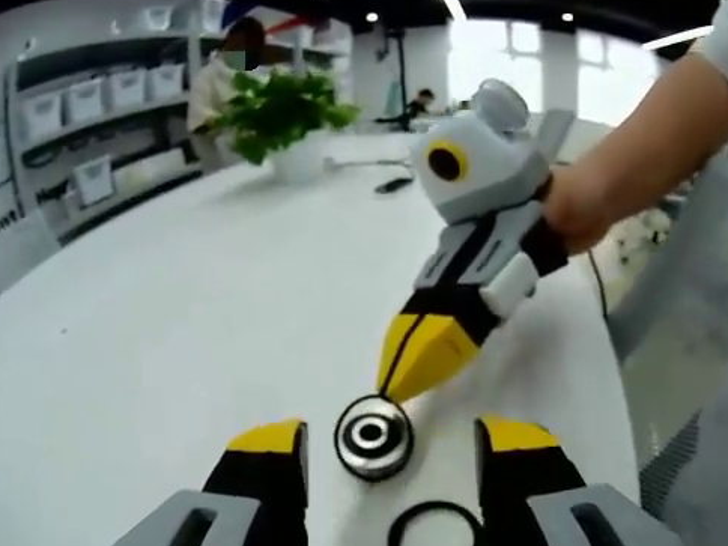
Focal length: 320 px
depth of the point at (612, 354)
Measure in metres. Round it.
0.19 metres

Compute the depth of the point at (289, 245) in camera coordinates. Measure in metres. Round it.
0.43 metres

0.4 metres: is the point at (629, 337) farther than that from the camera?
No

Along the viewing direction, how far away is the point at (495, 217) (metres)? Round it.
0.18 metres

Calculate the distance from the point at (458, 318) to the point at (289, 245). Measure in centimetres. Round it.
32 centimetres

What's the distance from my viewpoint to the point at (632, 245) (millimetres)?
1774 millimetres

